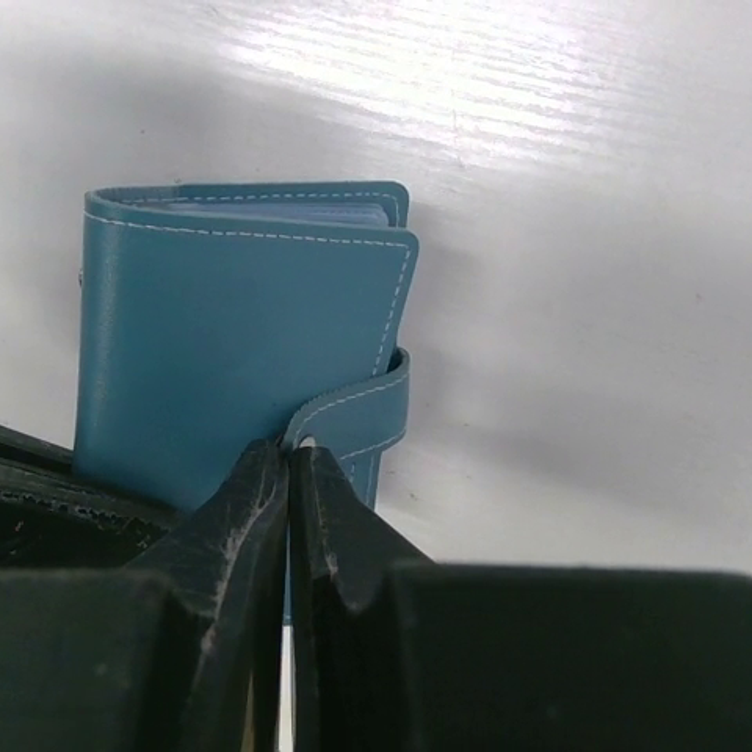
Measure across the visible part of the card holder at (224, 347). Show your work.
Physical size ≈ 7.1 cm
Edge pixels: (80, 347), (397, 347)
Size in the image = 397 - 80 = 317 px
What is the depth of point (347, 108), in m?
0.191
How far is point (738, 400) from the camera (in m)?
0.182
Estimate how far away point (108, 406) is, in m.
0.132
